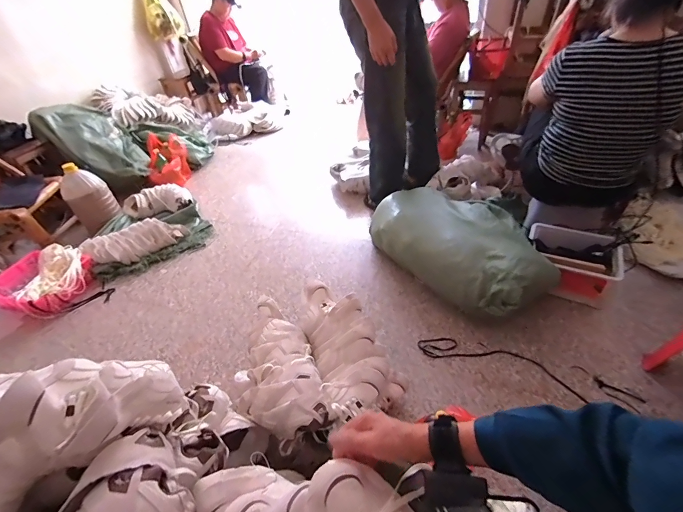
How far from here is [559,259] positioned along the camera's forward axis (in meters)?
1.11

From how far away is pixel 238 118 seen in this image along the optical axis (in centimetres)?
254.3

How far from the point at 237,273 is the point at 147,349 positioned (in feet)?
1.44

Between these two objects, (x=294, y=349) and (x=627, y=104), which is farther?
(x=627, y=104)

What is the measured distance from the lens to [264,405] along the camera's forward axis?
0.74 m

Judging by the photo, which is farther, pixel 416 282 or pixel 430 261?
pixel 416 282

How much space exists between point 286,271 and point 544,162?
108.0 cm

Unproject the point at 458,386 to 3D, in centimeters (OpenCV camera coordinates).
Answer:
(35.6, 39.7, 101.5)

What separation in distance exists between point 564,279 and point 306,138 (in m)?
2.05

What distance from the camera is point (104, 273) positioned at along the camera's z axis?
1421mm

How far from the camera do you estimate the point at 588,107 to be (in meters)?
1.07

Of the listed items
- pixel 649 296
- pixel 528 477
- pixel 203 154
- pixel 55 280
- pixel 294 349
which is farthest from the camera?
pixel 203 154

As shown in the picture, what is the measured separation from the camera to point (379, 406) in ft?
3.02

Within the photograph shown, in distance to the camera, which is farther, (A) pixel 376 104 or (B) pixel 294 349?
(A) pixel 376 104

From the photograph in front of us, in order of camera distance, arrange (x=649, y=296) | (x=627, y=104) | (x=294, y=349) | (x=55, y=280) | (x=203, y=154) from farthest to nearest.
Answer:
(x=203, y=154) → (x=55, y=280) → (x=649, y=296) → (x=627, y=104) → (x=294, y=349)

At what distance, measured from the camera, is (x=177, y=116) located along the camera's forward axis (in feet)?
7.96

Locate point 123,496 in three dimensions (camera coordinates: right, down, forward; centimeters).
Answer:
(-28.3, 31.2, 43.4)

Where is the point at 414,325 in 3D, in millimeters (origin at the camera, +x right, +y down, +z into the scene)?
(258, 248, 1188)

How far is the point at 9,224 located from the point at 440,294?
6.022 feet

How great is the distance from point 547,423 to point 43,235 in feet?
6.57

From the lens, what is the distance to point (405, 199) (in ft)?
4.29

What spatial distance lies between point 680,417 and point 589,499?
935 mm

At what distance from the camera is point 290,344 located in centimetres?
86.2
